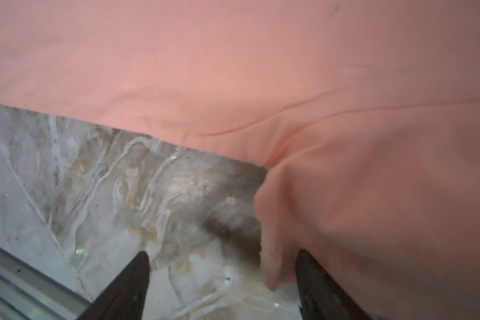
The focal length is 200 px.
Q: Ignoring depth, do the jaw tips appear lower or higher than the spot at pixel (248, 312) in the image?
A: higher
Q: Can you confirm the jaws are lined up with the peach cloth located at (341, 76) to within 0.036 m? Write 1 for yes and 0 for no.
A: 0
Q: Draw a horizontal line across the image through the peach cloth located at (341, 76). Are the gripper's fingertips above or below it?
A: below
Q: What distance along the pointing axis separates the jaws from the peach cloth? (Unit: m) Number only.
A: 0.020
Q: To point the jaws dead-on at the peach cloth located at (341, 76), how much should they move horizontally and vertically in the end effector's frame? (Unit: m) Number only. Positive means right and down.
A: 0.047, -0.074
